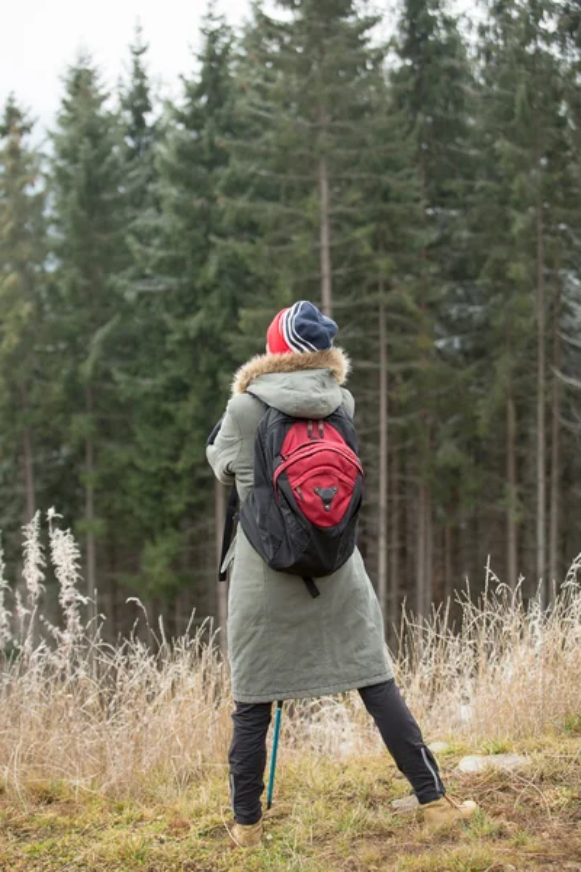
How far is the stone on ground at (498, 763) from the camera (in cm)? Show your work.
Endpoints: (457, 765), (531, 762)
Physical size ≈ 32.4 cm
Size in the image = √((531 - 457)² + (765 - 762)²) = 74 px
Focal length ≈ 910 px
Distance = focal length × physical size / size in the image = 910 × 32.4 / 74 = 398.4 cm
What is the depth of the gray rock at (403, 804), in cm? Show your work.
Endpoints: (391, 808), (418, 802)
Physical size ≈ 11.1 cm
Size in the image = √((418 - 391)² + (808 - 802)²) = 28 px
Distance = focal length × physical size / size in the image = 910 × 11.1 / 28 = 360.8 cm
